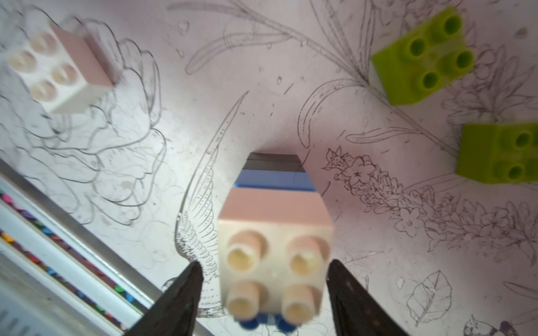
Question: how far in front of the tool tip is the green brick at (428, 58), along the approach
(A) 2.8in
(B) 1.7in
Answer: (B) 1.7in

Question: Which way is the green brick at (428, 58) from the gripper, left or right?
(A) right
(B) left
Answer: (A) right

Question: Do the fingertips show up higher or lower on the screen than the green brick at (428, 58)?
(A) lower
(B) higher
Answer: (A) lower

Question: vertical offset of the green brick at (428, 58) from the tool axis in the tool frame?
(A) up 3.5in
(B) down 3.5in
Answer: (A) up 3.5in

